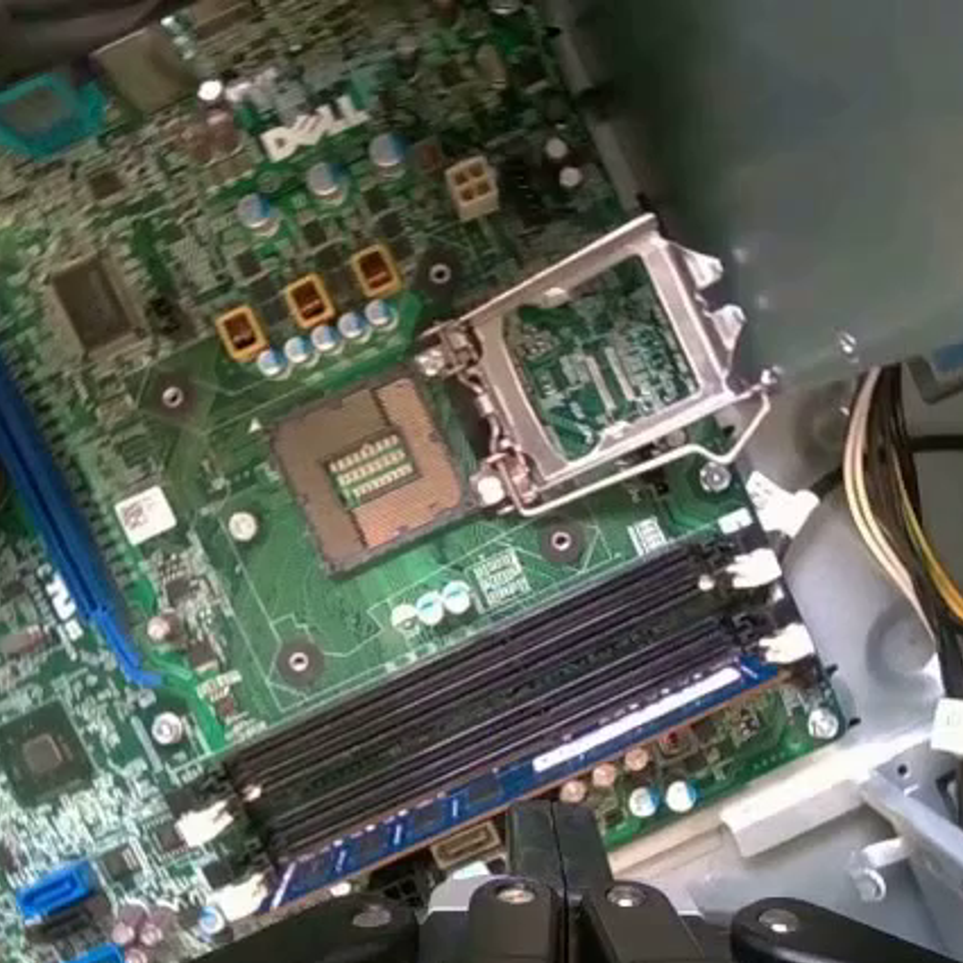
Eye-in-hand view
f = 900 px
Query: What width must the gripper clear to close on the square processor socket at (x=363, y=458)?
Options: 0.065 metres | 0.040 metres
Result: 0.040 metres
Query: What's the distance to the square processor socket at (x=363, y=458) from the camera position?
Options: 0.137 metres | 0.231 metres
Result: 0.231 metres
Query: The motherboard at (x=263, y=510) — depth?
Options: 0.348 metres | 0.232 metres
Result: 0.232 metres
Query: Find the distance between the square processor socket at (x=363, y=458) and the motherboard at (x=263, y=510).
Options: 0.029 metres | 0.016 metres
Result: 0.029 metres
